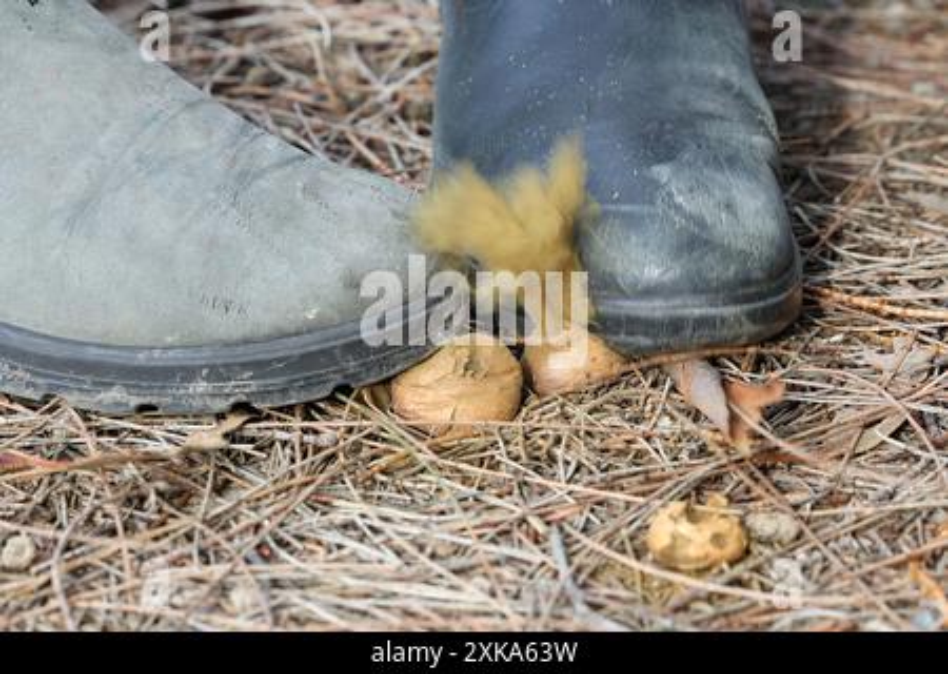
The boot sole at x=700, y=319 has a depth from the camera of 74 cm.
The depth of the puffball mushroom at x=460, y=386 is 74 cm.
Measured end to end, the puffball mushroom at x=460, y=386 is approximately 5 cm.
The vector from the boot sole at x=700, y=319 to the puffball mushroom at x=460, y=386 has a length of 9 cm.
